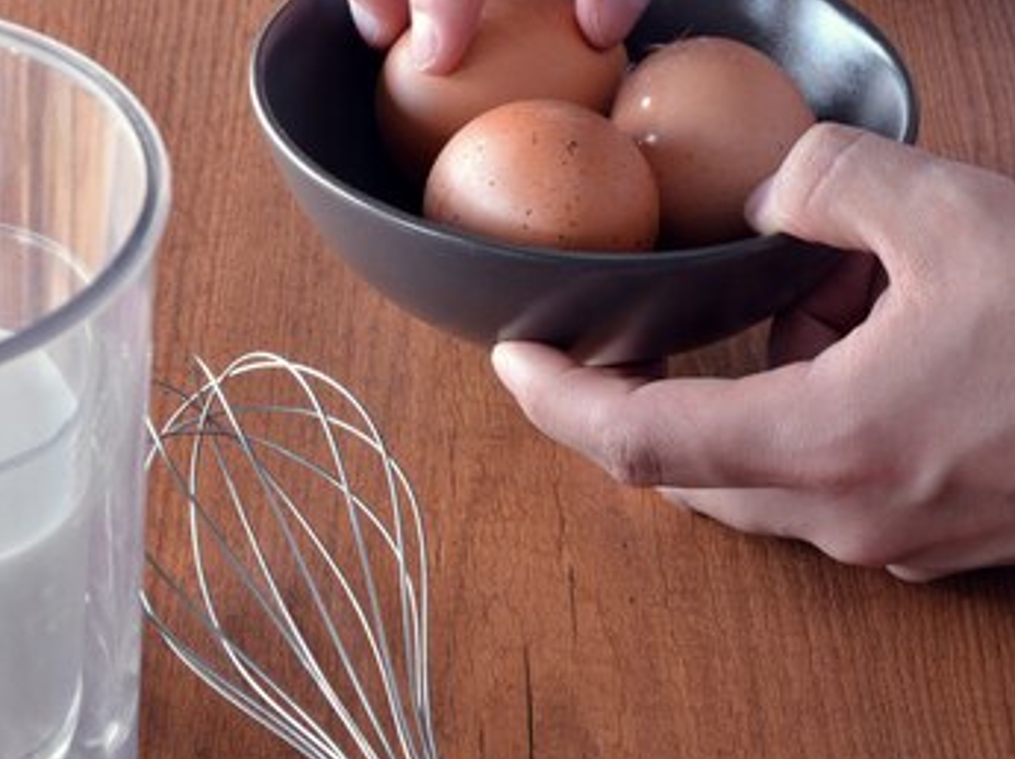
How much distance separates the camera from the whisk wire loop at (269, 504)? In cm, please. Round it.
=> 89 centimeters from the camera.
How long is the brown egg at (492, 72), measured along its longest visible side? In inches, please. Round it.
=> Probably 2 inches.
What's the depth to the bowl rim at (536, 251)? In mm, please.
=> About 843 millimeters.
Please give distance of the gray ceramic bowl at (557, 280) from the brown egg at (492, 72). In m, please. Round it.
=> That's roughly 0.08 meters.
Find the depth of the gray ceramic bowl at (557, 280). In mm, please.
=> It's roughly 845 millimeters from the lens.
